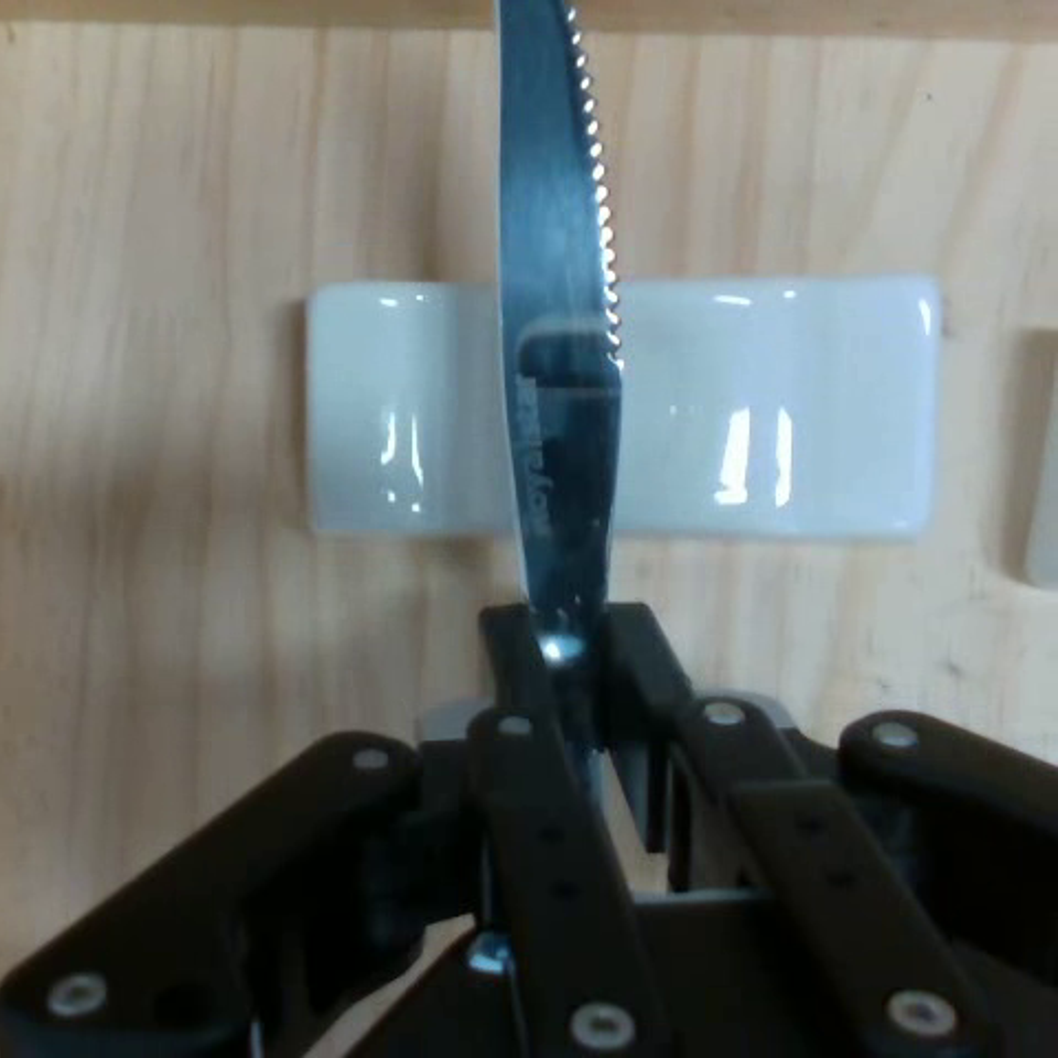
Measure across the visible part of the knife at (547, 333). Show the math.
Real span ≈ 1.5 cm
Edges: (501, 336), (615, 329)
Span in the image = √((615 - 501)² + (336 - 329)²) = 114 px
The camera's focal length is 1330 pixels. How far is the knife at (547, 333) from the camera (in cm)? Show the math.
Distance = focal length · real span / span in the image = 1330 · 1.5 / 114 = 17.5 cm
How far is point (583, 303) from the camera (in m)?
0.180
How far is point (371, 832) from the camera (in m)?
0.135
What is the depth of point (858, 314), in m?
0.212
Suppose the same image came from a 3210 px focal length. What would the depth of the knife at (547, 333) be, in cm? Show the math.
Distance = focal length · real span / span in the image = 3210 · 1.5 / 114 = 42.2 cm
